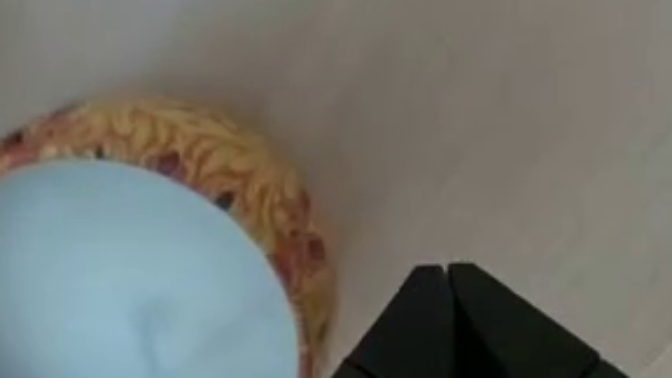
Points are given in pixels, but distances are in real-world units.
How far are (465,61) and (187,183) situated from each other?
51 millimetres

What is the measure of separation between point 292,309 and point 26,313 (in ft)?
0.129

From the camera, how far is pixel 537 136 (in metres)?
0.126

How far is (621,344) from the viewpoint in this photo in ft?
0.459

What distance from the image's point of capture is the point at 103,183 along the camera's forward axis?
0.336 feet

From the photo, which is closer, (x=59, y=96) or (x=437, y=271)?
(x=437, y=271)

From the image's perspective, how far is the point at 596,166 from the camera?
0.419ft

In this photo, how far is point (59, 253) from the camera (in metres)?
0.107

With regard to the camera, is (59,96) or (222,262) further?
(59,96)

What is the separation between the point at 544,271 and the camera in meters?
0.136

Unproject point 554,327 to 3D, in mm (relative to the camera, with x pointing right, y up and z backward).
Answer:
(24, -15, -82)

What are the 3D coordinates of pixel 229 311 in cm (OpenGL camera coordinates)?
(-1.5, -1.7, -10.8)

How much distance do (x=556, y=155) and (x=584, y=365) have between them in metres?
0.061

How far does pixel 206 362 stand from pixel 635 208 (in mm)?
77

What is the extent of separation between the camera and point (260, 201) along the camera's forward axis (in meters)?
0.106

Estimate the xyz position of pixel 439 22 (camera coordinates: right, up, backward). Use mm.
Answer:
(17, 27, -120)

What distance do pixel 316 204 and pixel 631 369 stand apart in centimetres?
6.8

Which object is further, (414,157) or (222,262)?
(414,157)

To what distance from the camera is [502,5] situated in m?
0.119

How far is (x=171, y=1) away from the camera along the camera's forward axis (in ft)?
0.398
